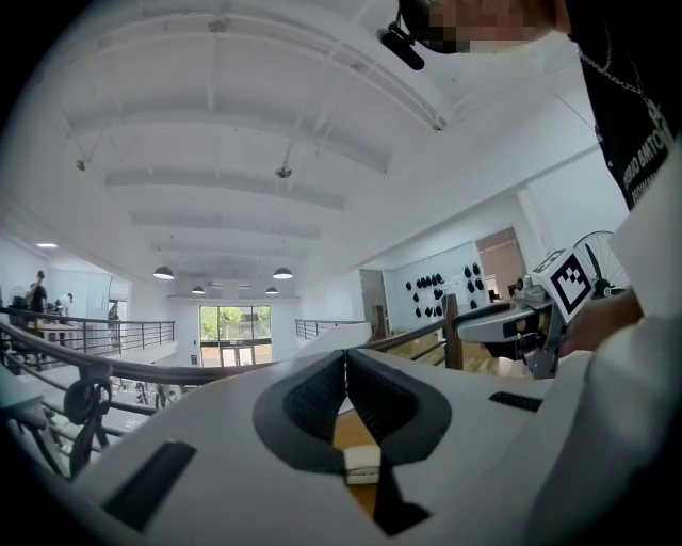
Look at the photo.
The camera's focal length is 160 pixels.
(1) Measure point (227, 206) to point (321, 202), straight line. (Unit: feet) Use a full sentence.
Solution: Between point (227, 206) and point (321, 202), the distance is 7.2 feet.
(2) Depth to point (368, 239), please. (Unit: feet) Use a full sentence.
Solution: The distance between the lens and point (368, 239) is 9.8 feet.
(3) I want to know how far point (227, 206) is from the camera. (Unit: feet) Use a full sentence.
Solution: Along the camera's viewing axis, point (227, 206) is 10.1 feet out.
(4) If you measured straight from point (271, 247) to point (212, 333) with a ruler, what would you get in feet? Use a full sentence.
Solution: Going straight from point (271, 247) to point (212, 333) covers 14.9 feet.
